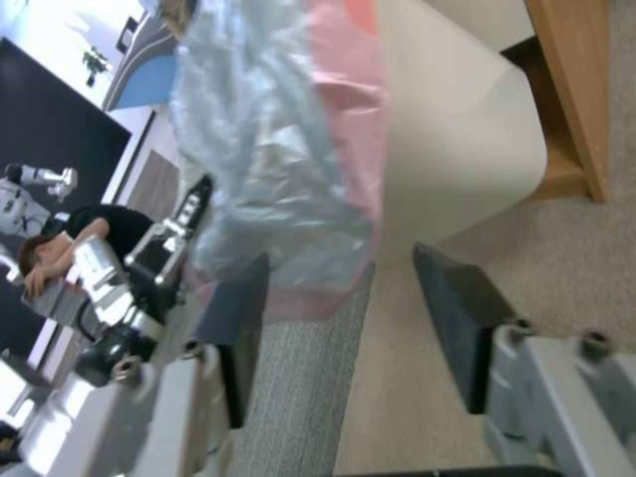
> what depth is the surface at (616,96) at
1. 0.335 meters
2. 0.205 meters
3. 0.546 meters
3
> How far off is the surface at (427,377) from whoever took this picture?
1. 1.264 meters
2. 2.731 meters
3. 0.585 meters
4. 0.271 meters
3
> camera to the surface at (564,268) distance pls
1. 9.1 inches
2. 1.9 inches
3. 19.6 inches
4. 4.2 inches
3
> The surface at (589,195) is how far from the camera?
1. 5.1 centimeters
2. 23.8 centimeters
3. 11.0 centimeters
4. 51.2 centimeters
4
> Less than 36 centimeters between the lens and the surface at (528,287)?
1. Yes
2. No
2
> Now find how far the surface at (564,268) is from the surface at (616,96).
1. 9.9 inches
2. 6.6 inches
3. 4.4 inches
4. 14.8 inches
1
